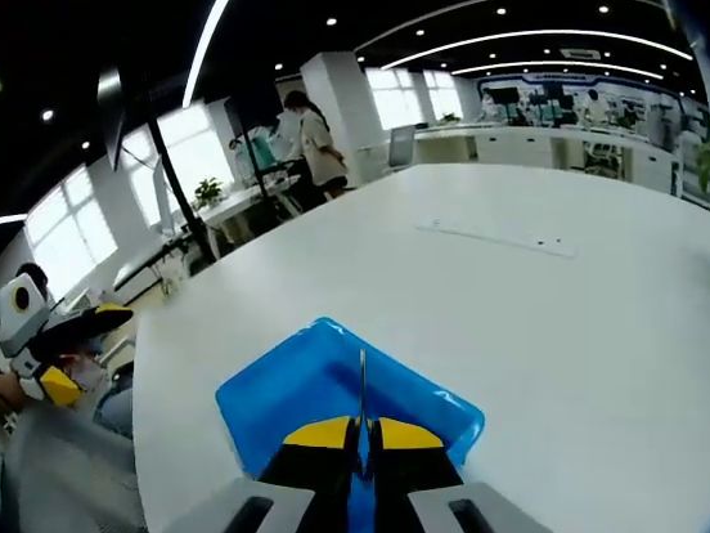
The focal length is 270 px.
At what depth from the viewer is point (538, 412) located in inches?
5.75

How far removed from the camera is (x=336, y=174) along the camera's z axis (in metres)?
2.271

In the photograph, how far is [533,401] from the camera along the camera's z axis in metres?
0.156

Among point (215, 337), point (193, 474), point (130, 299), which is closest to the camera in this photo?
point (193, 474)

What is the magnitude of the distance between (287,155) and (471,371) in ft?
8.029

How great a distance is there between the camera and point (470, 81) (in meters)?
5.406

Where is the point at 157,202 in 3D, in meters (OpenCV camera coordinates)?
(-0.729, -0.250, 0.793)

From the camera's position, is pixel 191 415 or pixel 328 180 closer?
pixel 191 415

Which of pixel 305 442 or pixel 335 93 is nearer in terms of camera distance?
pixel 305 442

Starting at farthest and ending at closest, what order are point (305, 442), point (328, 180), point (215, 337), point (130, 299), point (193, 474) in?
point (130, 299), point (328, 180), point (215, 337), point (193, 474), point (305, 442)

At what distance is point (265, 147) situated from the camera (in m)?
1.595

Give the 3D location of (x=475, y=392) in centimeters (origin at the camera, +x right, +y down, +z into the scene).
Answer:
(9.6, 9.9, 18.4)

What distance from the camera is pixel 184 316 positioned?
0.455 metres

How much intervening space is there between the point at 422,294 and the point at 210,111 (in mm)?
4552

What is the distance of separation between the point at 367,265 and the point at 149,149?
4326 millimetres

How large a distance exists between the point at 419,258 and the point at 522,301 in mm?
172

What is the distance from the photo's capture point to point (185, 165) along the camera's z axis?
3311 millimetres

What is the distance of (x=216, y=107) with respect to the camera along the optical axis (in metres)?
3.352

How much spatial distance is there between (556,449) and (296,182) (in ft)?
7.975

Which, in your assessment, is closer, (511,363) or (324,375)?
(511,363)

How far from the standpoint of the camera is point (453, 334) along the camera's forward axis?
247mm

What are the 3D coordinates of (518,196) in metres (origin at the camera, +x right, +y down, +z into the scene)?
(0.367, -0.165, 0.519)

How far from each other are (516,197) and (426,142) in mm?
2952
